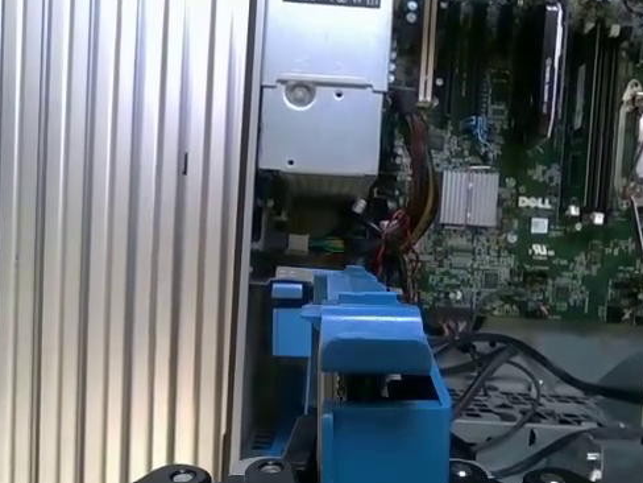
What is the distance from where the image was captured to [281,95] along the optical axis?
0.273 metres

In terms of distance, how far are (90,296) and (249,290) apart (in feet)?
0.732

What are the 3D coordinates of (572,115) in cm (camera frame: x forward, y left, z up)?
(41.5, -19.5, 9.8)

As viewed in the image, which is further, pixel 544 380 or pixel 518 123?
pixel 544 380

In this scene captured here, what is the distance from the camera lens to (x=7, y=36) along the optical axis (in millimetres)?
440

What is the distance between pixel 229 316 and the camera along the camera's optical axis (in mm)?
439

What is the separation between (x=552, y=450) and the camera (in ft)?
1.043

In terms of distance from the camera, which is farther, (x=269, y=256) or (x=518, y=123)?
(x=518, y=123)

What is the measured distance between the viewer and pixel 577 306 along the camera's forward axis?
1.388ft

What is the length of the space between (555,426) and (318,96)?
0.258 meters

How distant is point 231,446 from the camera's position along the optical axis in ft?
0.877

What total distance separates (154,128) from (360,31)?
23.1 centimetres

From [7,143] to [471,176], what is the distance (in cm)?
38.3

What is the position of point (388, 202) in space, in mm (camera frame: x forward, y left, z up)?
(391, -49, 28)

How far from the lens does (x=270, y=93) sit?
273mm

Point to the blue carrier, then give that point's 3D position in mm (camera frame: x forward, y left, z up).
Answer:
(378, 442), at (93, -10, -37)

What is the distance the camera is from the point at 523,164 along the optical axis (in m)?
0.422

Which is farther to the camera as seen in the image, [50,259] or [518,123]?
[50,259]
